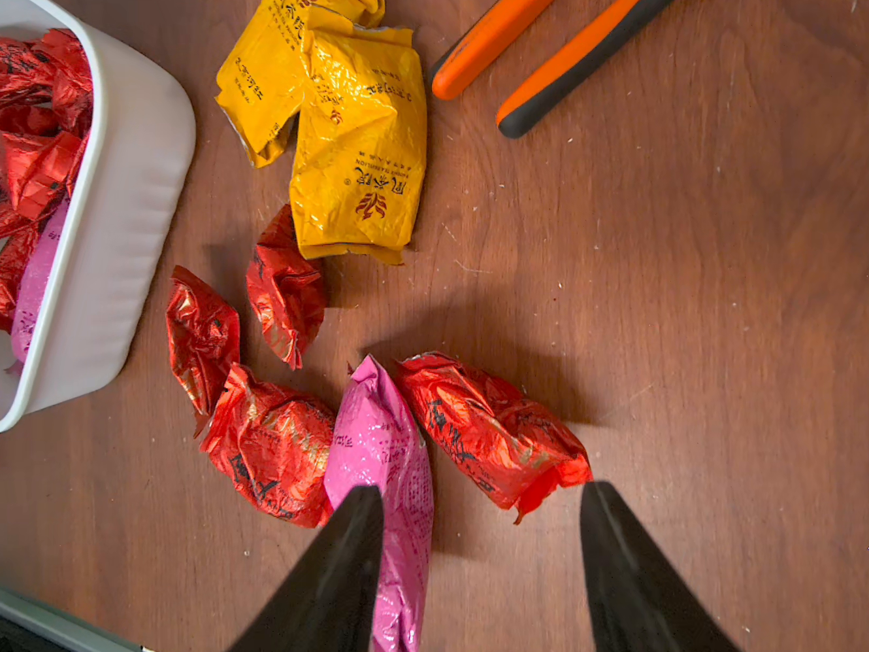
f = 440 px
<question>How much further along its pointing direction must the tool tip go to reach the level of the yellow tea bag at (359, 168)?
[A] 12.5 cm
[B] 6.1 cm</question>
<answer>A</answer>
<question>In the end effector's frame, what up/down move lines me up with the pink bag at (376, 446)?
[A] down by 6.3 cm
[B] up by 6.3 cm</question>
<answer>A</answer>
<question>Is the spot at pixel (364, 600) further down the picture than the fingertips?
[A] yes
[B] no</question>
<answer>A</answer>
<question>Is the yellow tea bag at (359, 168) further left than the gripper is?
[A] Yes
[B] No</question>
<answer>A</answer>
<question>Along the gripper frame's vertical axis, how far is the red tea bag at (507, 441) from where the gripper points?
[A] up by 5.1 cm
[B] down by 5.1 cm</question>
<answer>B</answer>
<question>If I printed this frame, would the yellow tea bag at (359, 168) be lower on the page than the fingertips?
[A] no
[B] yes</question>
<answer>A</answer>
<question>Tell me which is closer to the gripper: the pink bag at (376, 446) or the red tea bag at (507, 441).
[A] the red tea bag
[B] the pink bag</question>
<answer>A</answer>
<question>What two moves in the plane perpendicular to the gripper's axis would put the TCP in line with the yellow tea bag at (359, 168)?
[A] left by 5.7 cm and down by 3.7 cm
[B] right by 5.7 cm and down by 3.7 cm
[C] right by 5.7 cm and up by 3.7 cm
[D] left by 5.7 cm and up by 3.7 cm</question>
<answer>D</answer>
